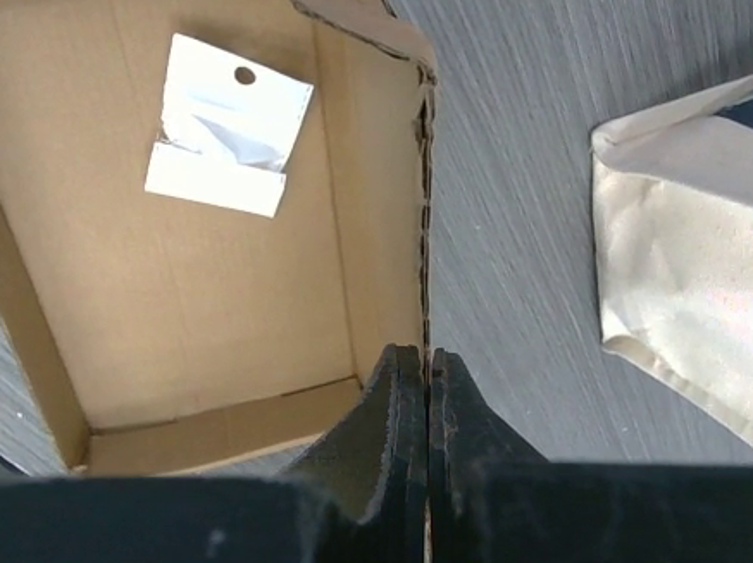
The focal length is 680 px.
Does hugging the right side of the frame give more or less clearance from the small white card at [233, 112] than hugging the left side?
More
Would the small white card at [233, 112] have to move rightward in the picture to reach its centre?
Yes
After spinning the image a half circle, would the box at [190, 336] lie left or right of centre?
Right
